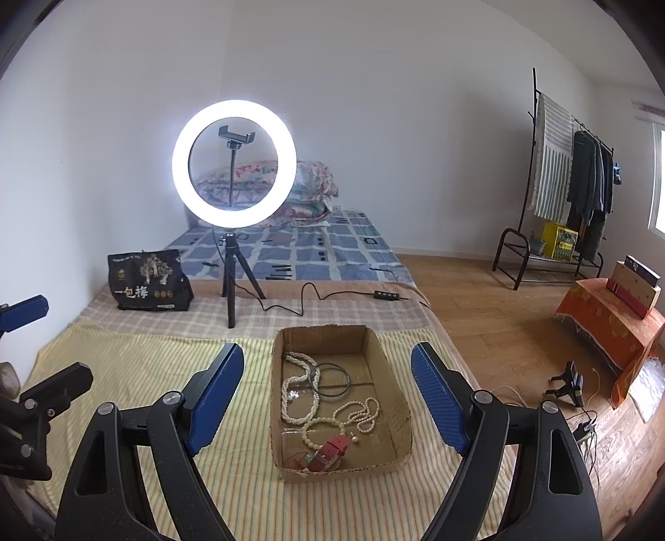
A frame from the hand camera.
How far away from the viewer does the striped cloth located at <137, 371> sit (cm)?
About 36.6 cm from the camera.
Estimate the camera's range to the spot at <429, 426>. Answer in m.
Somewhere near 0.324 m.
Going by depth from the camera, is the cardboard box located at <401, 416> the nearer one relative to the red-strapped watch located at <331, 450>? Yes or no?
No
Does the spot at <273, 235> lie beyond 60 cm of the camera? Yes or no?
Yes
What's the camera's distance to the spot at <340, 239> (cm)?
Looks like 113.6 cm.
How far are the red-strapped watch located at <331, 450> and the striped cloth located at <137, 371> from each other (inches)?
Around 15.2 in, point to point.
